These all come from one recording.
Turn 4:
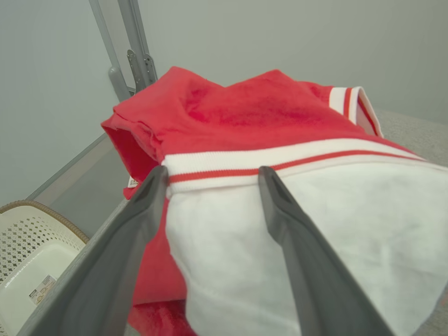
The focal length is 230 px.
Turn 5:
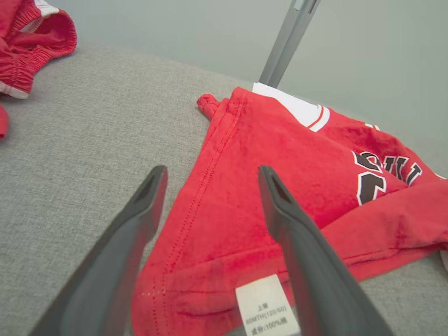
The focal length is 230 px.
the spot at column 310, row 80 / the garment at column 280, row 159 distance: 0.587 m
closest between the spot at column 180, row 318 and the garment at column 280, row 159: the spot at column 180, row 318
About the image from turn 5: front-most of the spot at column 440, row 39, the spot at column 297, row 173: the spot at column 297, row 173
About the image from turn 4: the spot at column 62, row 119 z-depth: 0.520 m
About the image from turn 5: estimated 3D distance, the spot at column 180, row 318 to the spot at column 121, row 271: 0.074 m
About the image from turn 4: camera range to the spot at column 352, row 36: 0.428 m
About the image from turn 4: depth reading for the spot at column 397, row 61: 0.437 m
